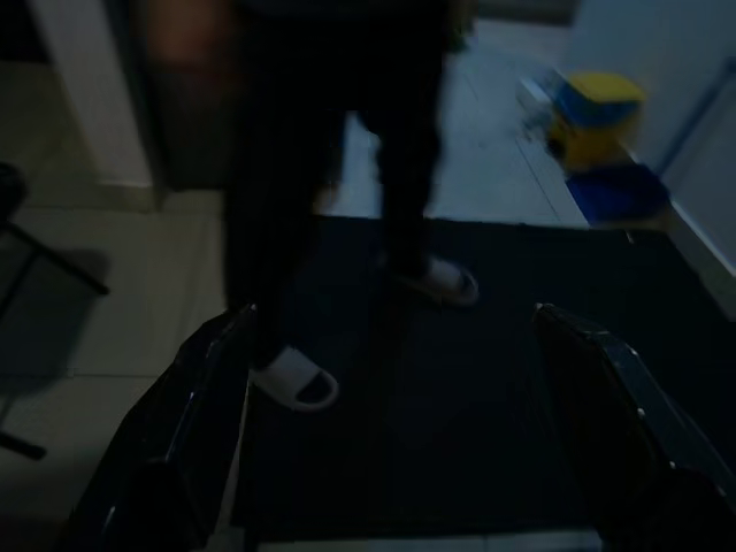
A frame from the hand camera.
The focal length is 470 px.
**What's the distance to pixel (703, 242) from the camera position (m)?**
1.333 m

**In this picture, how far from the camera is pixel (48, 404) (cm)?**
91.9 cm

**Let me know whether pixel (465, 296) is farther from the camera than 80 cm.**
yes

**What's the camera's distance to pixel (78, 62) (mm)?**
989 mm

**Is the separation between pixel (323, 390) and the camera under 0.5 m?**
no

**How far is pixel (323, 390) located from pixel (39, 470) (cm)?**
52.1 cm

